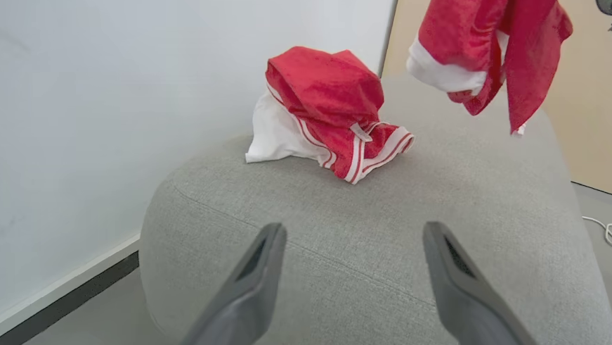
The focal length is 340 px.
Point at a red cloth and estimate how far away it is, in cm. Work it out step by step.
Location: (325, 86)
Edge pixels: (298, 46), (380, 165)
Size in the image = √((380 - 298)² + (165 - 46)²) = 145 px
Real size ≈ 17.3 cm
Depth = focal length × real size / size in the image = 340 × 17.3 / 145 = 40.6 cm
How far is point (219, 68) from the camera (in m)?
0.727
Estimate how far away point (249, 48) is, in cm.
77.8
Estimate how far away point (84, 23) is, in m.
0.461
